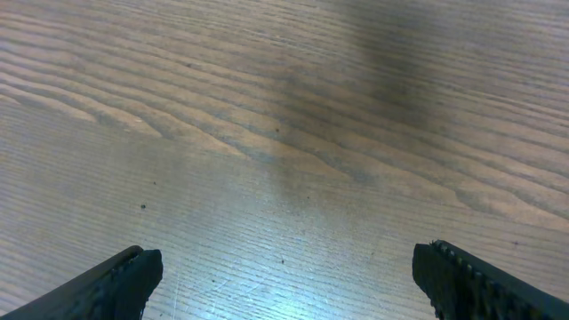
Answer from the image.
- the surface at (96, 274) z-depth (meters): 0.070
- the surface at (208, 172) to the surface at (96, 274) dist (meters): 0.165
- the surface at (308, 227) depth from viewpoint (meters): 0.223
- measured depth of the surface at (346, 94) (meters): 0.234
- camera range to the surface at (237, 136) (meters): 0.235
- sensor-to-surface at (274, 116) distance (meters): 0.236
